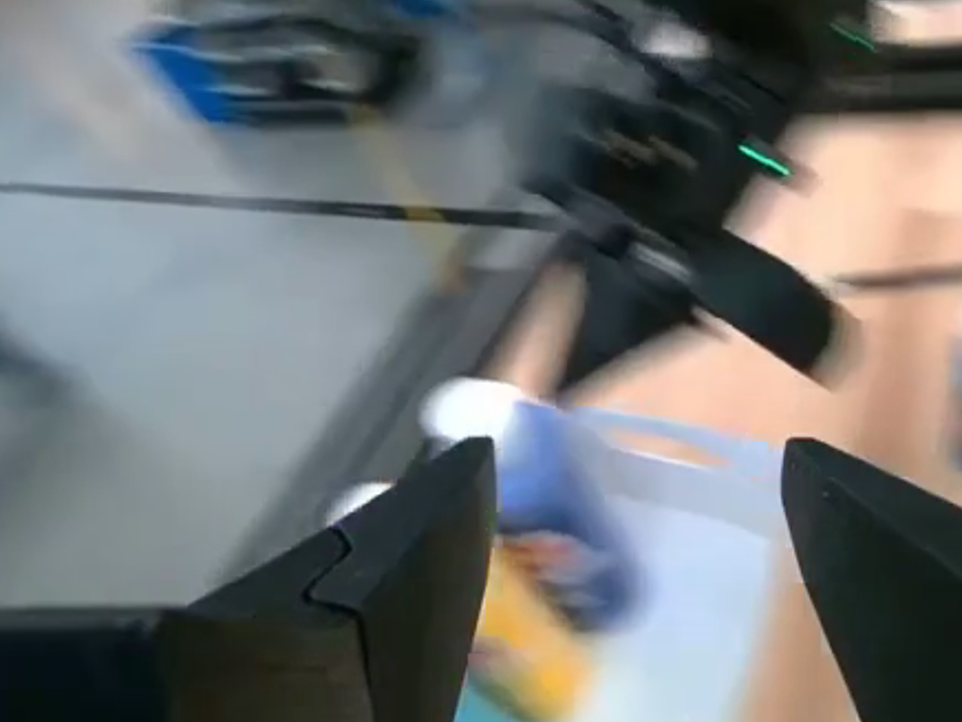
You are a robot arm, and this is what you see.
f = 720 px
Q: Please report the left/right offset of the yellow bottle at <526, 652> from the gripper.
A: 3 cm left
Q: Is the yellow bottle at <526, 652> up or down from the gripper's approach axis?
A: down
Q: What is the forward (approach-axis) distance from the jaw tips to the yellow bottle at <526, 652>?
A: 14 cm
